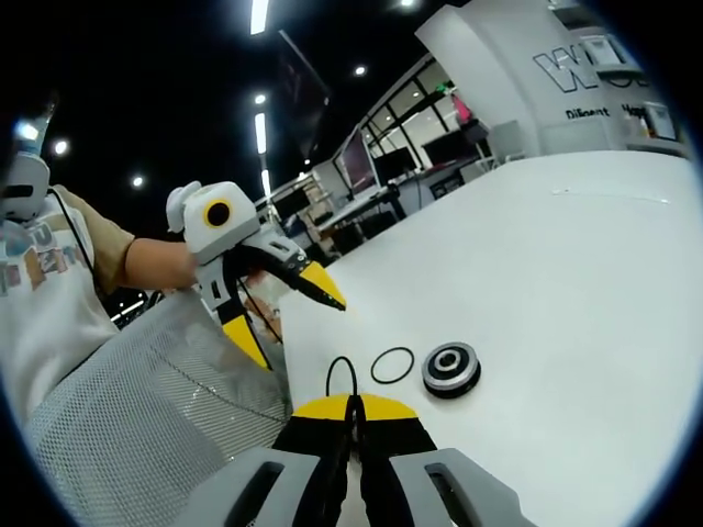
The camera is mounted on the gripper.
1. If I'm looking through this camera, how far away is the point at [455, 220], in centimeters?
46 centimeters
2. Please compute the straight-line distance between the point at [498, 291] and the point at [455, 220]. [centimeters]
30 centimeters
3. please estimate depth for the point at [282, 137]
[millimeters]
2916 millimeters
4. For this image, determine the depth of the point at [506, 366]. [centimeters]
13 centimeters
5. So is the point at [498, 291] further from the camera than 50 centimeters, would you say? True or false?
False
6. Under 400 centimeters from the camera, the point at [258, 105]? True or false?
True
